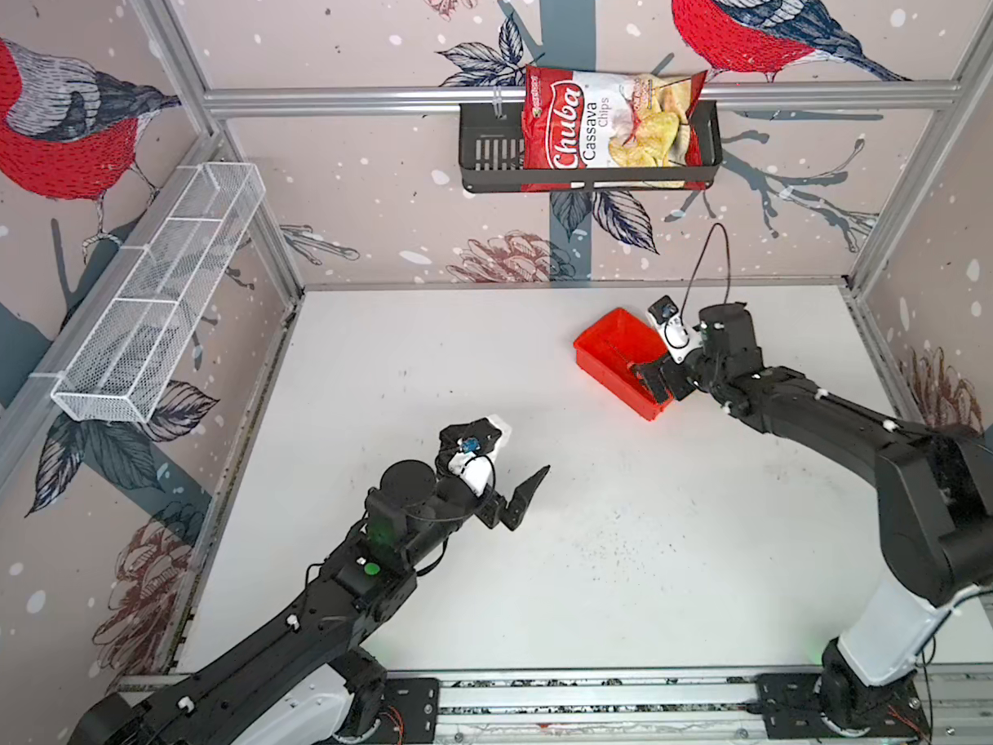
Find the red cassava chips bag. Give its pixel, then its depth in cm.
(575, 118), 89.0 cm
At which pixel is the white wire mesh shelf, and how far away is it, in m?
(120, 374), 0.706 m
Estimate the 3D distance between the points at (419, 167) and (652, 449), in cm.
64.2
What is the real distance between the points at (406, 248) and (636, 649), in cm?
83.6
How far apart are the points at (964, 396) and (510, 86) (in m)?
0.894
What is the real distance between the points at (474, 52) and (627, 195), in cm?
38.0
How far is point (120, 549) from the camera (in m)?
0.784
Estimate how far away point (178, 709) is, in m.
0.444
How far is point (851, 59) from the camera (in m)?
0.929
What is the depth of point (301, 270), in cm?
124.4
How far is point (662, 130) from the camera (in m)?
0.888
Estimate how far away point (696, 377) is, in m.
0.822
